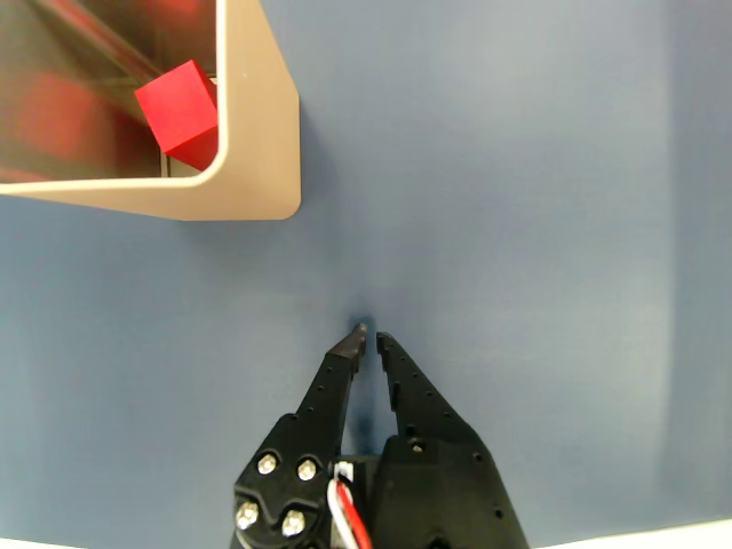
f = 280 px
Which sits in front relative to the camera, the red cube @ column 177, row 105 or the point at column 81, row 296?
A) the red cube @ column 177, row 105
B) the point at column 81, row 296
A)
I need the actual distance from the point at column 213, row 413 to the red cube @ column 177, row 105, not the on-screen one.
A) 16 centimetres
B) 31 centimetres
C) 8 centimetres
A)
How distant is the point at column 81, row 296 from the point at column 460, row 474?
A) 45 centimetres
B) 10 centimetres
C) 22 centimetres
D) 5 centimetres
C)
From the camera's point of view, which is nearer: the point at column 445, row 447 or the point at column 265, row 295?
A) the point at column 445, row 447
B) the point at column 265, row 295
A)
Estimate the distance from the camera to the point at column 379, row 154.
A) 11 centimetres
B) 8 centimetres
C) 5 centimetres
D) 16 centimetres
D)
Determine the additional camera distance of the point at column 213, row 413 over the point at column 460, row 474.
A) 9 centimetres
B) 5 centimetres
A)
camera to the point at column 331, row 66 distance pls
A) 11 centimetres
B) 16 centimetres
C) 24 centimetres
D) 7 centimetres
B)
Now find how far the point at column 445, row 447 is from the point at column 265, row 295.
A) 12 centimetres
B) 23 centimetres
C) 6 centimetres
A)
